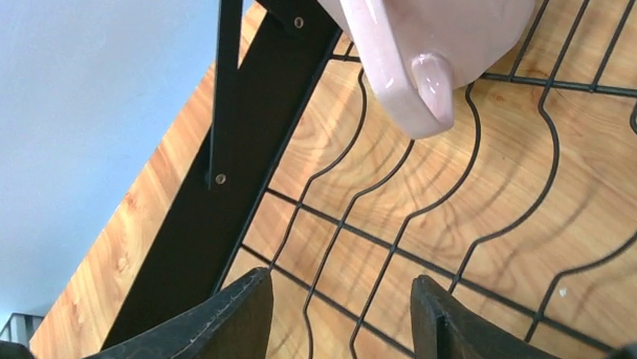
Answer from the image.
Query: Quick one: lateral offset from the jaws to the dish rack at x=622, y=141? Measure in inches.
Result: Right 4.6in
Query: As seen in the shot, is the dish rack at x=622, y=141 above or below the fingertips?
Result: Above
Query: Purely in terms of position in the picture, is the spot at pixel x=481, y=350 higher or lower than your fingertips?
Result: Lower
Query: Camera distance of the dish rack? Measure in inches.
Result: 7.3in
